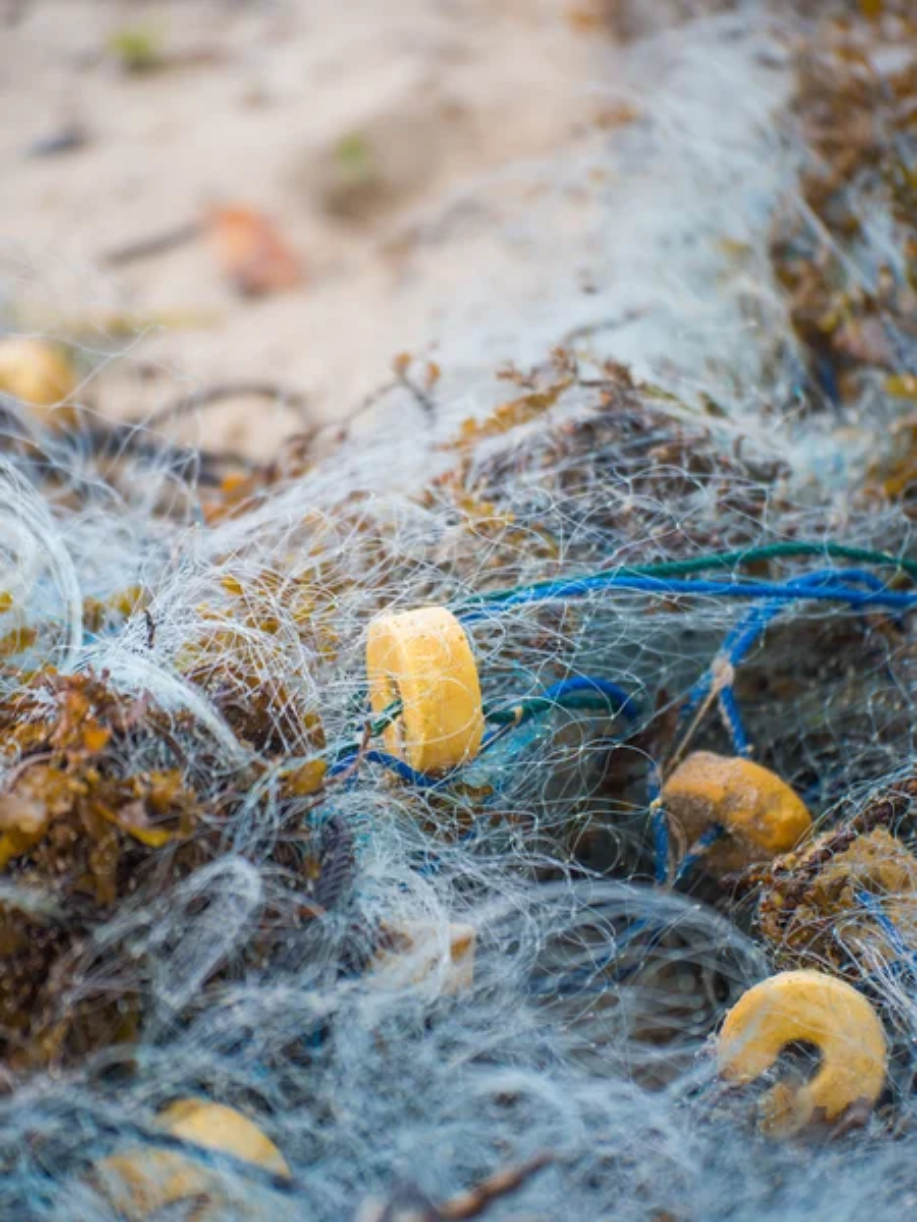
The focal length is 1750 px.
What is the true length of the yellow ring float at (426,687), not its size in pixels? 7.3 centimetres
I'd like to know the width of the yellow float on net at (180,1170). 6.5 centimetres
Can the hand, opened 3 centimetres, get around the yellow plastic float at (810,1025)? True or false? false
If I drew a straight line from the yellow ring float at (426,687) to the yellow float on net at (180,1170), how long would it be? 22.7 centimetres
